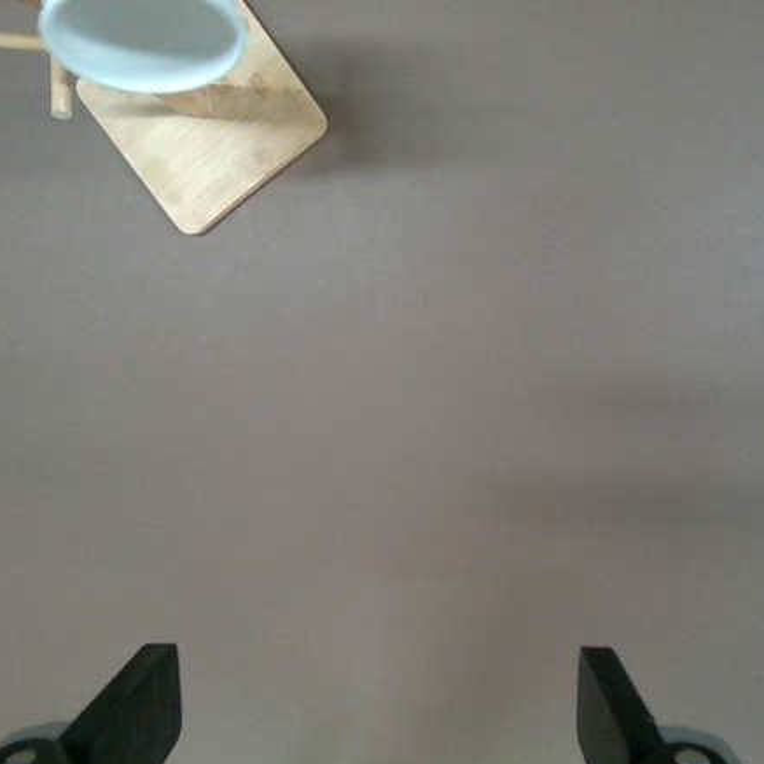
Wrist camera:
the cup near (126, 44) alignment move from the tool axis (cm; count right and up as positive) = [-13.2, 23.1]
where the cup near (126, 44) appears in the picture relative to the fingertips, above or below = above
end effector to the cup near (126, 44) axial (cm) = 17.9
